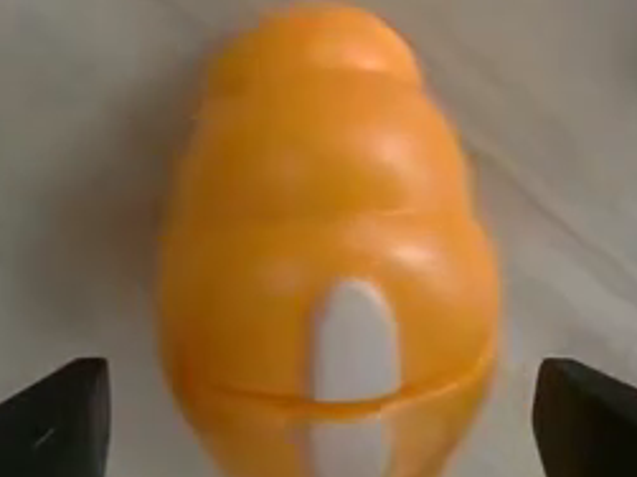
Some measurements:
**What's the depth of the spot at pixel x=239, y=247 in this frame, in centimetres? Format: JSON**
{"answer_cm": 9.1}

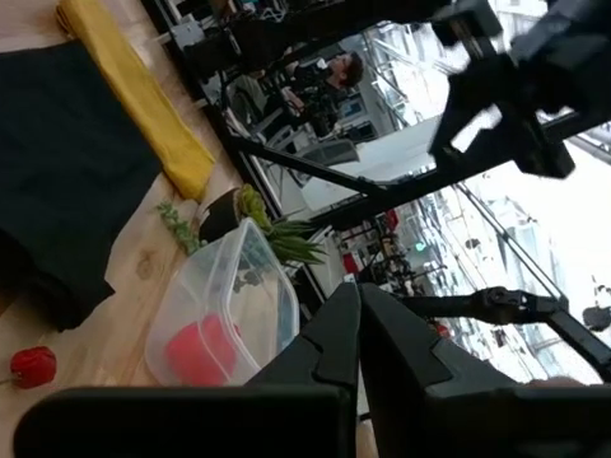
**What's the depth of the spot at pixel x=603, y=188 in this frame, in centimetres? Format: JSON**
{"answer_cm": 299.6}

